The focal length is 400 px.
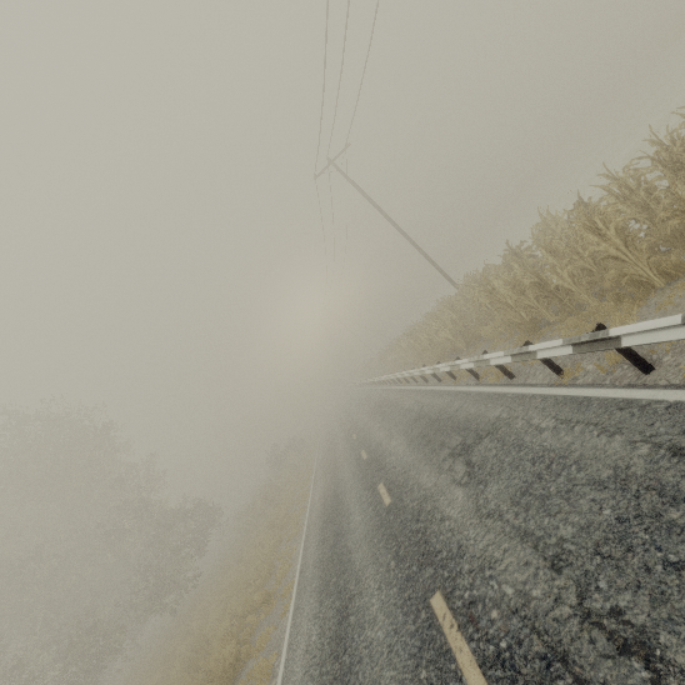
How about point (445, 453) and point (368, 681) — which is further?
point (445, 453)

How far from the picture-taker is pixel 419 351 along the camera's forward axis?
21.7 meters

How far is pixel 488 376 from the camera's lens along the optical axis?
1109cm

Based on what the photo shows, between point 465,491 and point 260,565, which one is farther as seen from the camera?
point 260,565

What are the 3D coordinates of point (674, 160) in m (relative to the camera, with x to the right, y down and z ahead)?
(6.55, -3.59, 7.71)

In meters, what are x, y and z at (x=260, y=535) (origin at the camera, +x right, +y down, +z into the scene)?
(-4.73, 11.21, 23.71)

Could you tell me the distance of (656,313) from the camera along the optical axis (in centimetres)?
635

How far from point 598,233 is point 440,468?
17.5ft

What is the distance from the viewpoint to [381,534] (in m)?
8.42

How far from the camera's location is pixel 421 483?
8651 millimetres

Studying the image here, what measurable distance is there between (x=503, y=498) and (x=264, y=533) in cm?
2118

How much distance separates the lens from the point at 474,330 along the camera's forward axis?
1518cm

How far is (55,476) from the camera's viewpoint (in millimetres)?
26920

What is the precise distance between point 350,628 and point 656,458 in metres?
5.32

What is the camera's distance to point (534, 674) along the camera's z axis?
3.40 meters

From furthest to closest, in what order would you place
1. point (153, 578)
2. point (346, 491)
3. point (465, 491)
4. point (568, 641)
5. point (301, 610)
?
point (153, 578)
point (346, 491)
point (301, 610)
point (465, 491)
point (568, 641)

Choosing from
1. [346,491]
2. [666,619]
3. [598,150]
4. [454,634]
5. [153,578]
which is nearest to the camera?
[666,619]

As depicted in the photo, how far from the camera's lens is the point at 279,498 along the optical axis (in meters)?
30.0

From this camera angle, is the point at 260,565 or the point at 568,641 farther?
the point at 260,565
